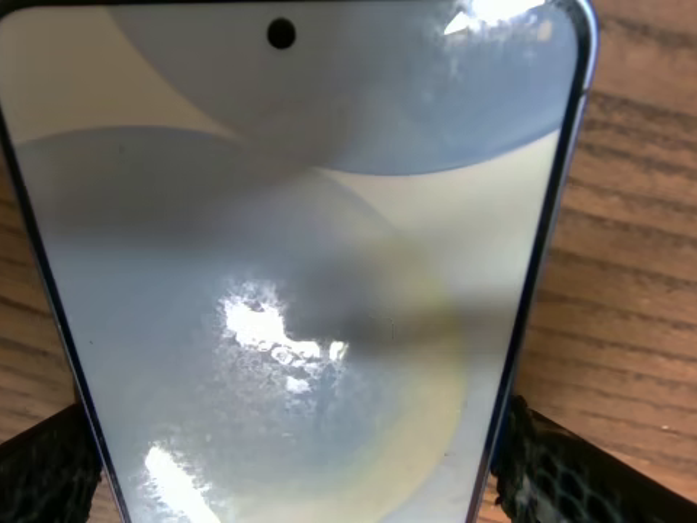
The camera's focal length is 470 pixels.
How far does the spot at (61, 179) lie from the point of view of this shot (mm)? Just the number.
58
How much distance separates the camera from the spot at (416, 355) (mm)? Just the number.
76
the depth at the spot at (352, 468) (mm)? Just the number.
87
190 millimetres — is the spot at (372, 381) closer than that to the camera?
Yes.
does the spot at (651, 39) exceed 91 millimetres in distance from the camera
No.
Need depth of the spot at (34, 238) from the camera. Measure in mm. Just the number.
62
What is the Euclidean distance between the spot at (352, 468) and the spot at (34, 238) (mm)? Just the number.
65
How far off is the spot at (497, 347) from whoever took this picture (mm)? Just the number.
76
